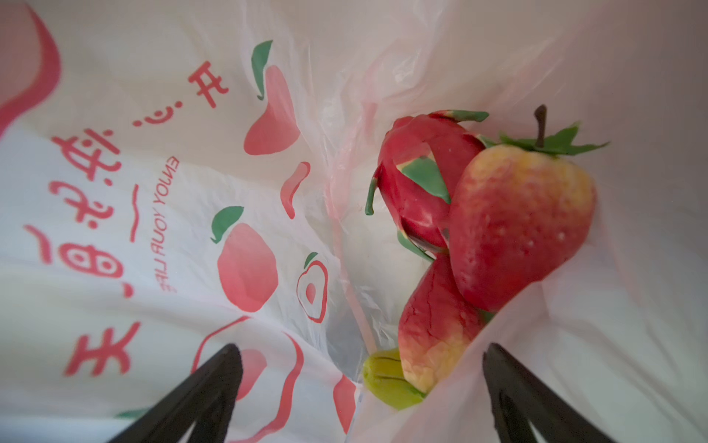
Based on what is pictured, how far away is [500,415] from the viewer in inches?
3.36

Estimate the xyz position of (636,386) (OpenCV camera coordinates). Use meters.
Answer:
(0.152, 0.088, 0.136)

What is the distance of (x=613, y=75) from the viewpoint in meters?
0.141

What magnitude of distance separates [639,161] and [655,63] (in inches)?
1.82

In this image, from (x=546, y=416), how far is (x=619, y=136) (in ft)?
0.500

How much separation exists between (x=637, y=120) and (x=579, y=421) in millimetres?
152

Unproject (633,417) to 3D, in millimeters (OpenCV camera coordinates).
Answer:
(151, 105, 137)

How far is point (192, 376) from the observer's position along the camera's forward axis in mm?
76

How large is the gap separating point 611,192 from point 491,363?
0.125m

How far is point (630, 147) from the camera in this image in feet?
0.444

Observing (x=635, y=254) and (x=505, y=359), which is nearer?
(x=505, y=359)

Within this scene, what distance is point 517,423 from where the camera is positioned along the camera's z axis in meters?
0.079

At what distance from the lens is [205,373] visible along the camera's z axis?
77mm

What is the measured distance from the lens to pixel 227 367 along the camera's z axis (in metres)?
0.086

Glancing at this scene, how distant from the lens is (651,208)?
0.424 ft
